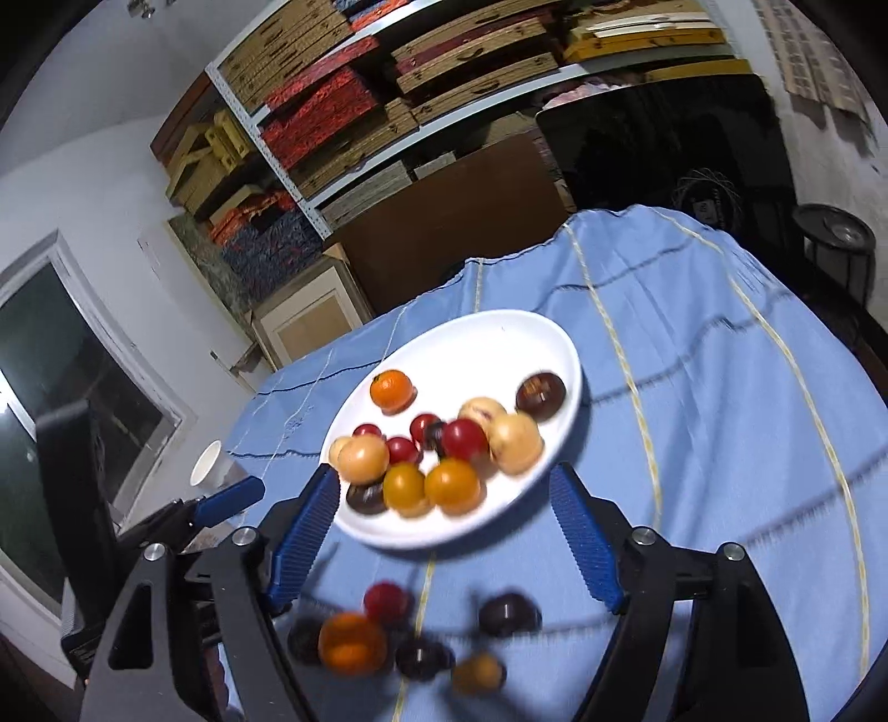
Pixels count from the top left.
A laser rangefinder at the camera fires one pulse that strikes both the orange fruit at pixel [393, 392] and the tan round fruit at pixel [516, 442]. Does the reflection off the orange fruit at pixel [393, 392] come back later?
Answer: yes
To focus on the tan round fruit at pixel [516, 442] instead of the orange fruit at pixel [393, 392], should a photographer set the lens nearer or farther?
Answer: nearer
